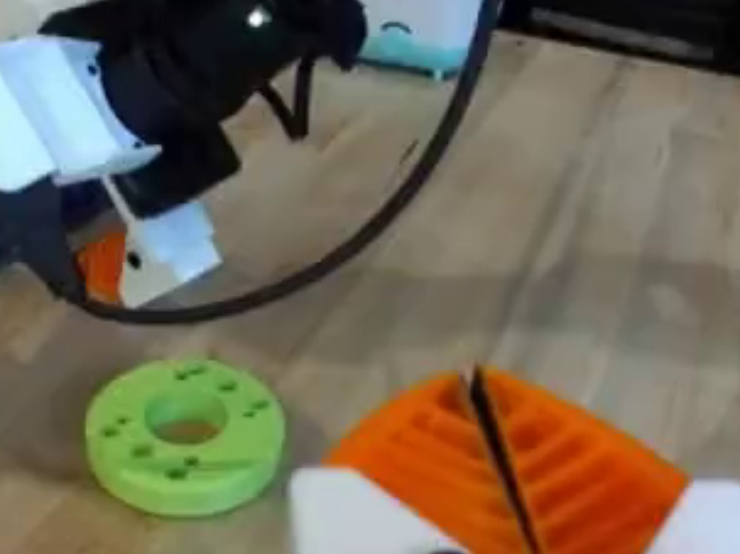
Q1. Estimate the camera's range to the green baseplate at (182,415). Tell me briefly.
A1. The depth of the green baseplate at (182,415) is 41.5 cm.

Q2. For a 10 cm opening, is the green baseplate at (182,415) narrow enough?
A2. yes

